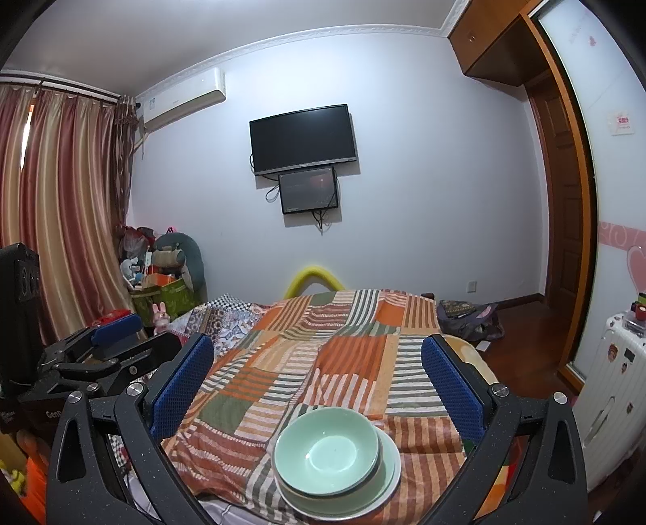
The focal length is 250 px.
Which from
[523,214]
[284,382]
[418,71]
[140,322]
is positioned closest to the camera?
[140,322]

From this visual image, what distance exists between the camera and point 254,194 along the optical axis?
1.778m

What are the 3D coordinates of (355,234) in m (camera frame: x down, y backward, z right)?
(-0.241, -1.762, 0.277)

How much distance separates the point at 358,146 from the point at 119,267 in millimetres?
2050

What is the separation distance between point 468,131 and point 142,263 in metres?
2.822

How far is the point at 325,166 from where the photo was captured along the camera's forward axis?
1.620 m

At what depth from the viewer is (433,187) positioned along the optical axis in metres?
1.616

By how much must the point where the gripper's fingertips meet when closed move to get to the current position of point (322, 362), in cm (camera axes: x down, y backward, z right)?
(19.4, -45.4, 1.4)

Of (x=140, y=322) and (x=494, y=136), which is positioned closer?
(x=140, y=322)

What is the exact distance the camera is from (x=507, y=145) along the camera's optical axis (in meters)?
1.432

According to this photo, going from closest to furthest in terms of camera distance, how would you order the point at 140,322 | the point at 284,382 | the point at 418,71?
the point at 140,322 → the point at 284,382 → the point at 418,71

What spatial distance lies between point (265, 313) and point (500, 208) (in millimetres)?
1905

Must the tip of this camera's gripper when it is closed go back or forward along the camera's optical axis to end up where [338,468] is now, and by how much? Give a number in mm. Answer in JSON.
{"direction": "forward", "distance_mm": 145}

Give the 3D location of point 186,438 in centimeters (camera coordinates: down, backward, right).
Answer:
(35.1, -37.5, -26.7)

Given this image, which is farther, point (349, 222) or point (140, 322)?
point (349, 222)

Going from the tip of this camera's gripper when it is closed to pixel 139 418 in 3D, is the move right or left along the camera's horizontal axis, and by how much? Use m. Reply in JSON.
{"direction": "left", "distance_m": 0.059}

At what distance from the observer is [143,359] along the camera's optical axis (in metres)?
0.115

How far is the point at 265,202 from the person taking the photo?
178.3 cm

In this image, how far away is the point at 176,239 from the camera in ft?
5.974

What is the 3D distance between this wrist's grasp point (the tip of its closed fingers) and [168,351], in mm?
96

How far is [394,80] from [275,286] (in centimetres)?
188.7

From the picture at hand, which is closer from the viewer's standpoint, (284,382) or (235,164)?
(284,382)

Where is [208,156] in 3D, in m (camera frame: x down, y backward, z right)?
(-0.908, -1.747, -0.873)

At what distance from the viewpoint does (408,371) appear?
499mm

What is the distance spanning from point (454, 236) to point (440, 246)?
141mm

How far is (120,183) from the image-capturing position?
164.3 cm

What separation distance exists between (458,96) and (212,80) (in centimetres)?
198.8
